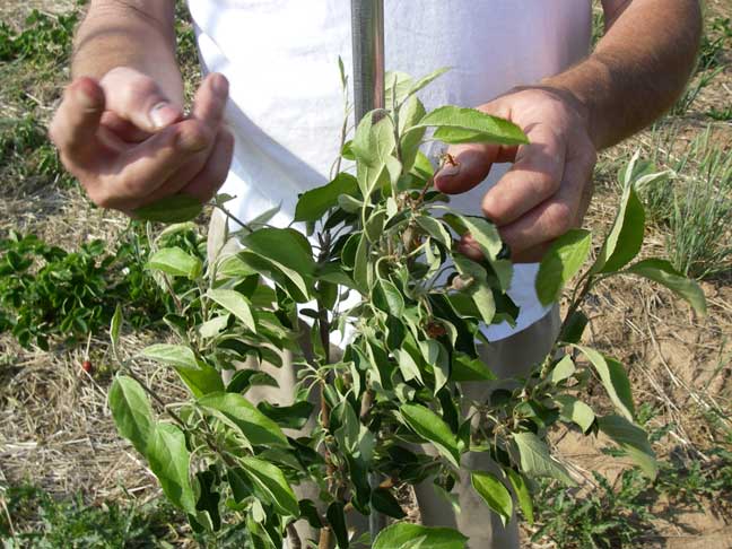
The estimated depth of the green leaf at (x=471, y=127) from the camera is 76.1 cm.
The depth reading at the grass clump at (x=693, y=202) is 216.8 cm.
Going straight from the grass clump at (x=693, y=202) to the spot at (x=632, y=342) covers 27.0 cm.
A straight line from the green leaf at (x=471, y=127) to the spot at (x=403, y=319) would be 12.8 cm long.
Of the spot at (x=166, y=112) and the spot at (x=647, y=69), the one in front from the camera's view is the spot at (x=166, y=112).
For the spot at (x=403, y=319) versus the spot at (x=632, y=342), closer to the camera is the spot at (x=403, y=319).
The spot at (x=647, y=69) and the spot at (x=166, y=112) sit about 51.0 cm from each other.
